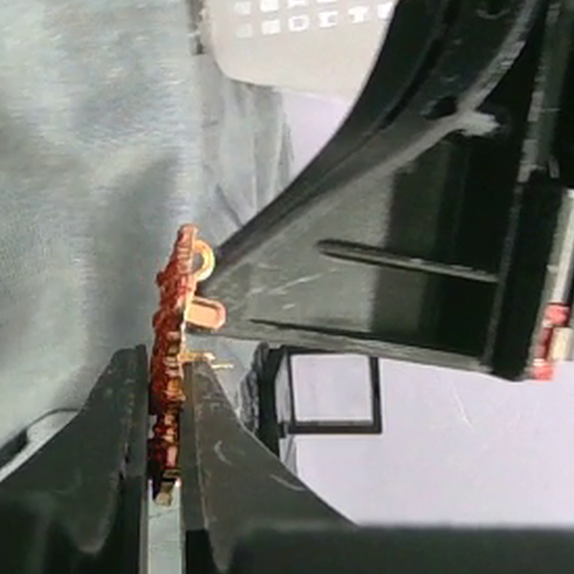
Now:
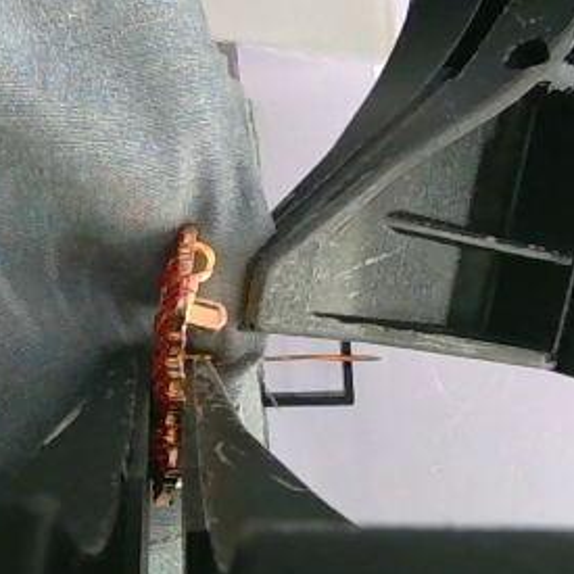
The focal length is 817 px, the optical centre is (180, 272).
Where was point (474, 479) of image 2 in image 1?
[500, 513]
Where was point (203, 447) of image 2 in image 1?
on the gripper
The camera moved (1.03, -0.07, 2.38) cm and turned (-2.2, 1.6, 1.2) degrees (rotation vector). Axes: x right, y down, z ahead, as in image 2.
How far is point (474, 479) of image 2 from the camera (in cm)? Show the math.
Match in image 1: (500, 513)
Lens distortion: small
With the camera's turn undone = (500, 513) rotated by (2.2, -1.6, -1.2) degrees = (475, 471)
Shift in y = 471 - 479 = -8 px, too small to triangulate
Depth ~ 70.8 cm
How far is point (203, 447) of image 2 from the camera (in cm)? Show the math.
Match in image 1: it moves with the camera, so can't triangulate
Depth ~ 10.0 cm
